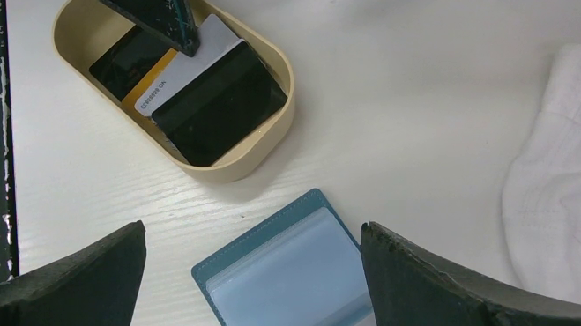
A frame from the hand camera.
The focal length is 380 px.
axial distance tip to the glossy black card at (x=233, y=97): 15 cm
required lateral move for the glossy black card at (x=233, y=97): left
the tan tray at (x=90, y=26) from gripper fingertips: 25 cm
remaining stroke from the fingertips to the pale VIP card at (x=219, y=40): 17 cm
